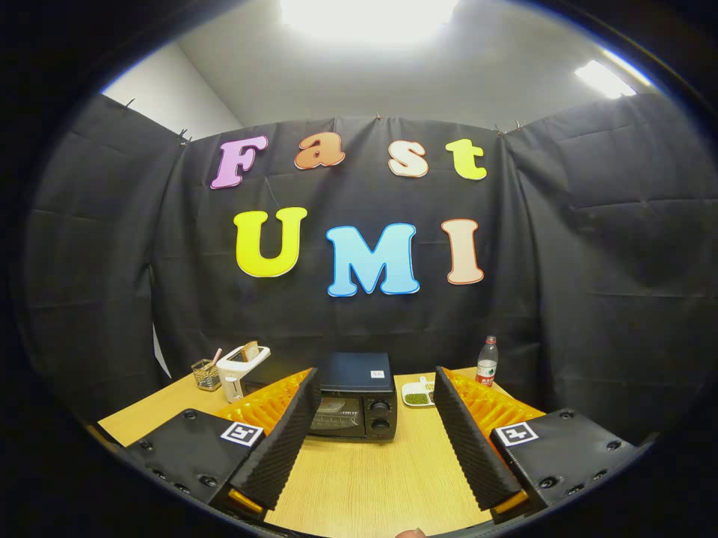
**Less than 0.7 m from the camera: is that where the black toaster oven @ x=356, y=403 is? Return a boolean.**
True

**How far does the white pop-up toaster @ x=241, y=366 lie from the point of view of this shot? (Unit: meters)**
0.552

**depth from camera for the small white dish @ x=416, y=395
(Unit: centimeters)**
60.2

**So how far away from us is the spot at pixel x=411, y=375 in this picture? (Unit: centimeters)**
77.7

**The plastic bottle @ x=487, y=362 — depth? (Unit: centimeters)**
61.7

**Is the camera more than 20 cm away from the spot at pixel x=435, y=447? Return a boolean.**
True

